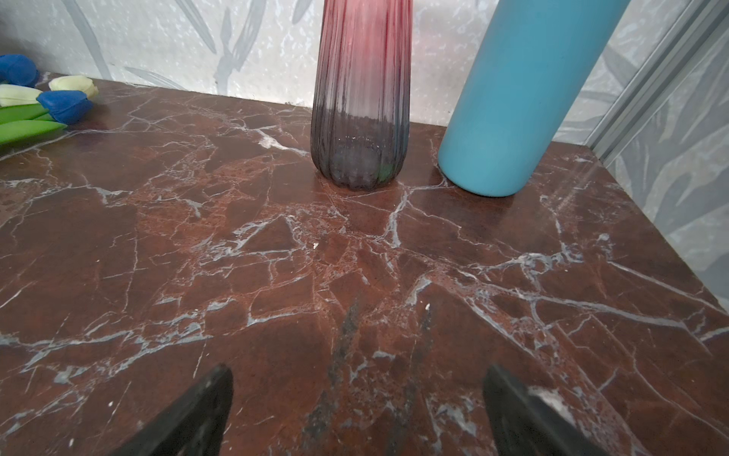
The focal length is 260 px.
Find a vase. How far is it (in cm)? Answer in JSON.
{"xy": [355, 65], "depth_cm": 21.3}
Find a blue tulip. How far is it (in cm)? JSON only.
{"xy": [67, 105], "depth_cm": 30.2}
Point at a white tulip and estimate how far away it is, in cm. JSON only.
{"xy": [67, 83], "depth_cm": 32.2}
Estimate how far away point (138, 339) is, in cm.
16.5
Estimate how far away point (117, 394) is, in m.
0.146
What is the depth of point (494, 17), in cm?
21.3
